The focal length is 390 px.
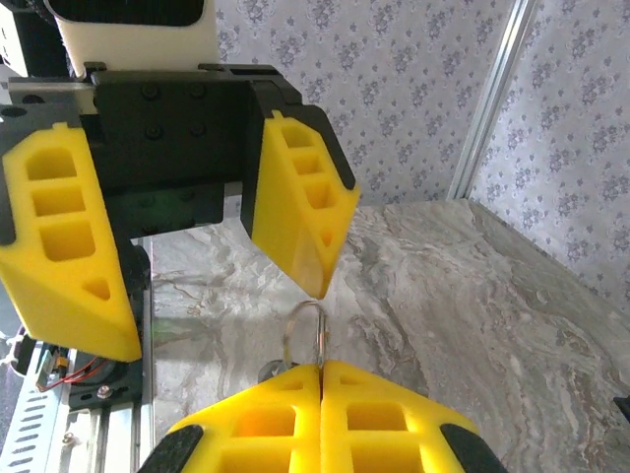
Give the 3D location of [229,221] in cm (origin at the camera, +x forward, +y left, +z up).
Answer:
(72.8, 16.3, 3.0)

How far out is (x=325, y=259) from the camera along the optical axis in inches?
4.61

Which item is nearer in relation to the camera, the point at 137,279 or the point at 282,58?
the point at 137,279

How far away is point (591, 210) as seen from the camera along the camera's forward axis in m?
0.686

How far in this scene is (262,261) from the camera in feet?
2.084

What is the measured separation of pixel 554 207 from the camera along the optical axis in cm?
75.2

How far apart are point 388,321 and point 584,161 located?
1.585 feet

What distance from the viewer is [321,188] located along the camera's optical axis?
12.9 cm

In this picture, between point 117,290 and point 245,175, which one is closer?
point 117,290

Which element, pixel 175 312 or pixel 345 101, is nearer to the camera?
pixel 175 312

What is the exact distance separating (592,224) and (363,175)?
0.444m

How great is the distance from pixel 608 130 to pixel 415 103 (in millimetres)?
344

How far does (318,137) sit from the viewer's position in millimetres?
139

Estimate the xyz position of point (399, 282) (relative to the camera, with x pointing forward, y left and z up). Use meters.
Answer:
(0.630, -0.135, -0.074)

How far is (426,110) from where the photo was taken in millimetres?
828

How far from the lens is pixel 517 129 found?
81.8 cm

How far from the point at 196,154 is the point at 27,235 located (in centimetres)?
7.5

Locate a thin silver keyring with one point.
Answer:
(321,337)
